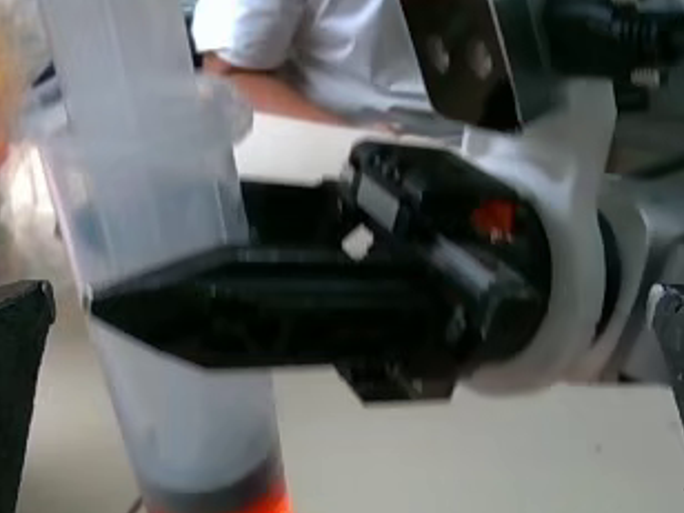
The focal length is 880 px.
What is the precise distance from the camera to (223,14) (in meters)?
0.998

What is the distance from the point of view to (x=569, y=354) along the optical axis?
226 millimetres

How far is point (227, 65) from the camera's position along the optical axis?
1.014m

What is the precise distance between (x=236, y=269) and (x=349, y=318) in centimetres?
2.6

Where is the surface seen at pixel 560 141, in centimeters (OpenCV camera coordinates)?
(5.2, -2.8, 21.6)

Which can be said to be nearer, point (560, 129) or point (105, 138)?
point (105, 138)

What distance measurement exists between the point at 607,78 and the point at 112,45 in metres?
0.106

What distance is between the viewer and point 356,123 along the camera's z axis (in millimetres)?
1034

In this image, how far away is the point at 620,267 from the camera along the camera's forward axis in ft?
0.778

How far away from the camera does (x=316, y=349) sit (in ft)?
0.615

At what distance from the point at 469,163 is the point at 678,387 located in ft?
0.418

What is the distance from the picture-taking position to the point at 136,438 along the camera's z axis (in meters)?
0.202

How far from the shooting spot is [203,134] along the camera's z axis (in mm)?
174

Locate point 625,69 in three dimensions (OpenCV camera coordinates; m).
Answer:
(0.059, -0.039, 0.189)

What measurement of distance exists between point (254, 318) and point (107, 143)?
45mm

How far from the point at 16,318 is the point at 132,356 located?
0.320 ft

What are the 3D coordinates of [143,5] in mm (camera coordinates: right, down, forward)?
(-38, -47, 162)

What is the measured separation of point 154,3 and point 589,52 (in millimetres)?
94

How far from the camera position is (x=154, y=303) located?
0.564 feet

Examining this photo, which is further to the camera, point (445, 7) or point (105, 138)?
point (445, 7)
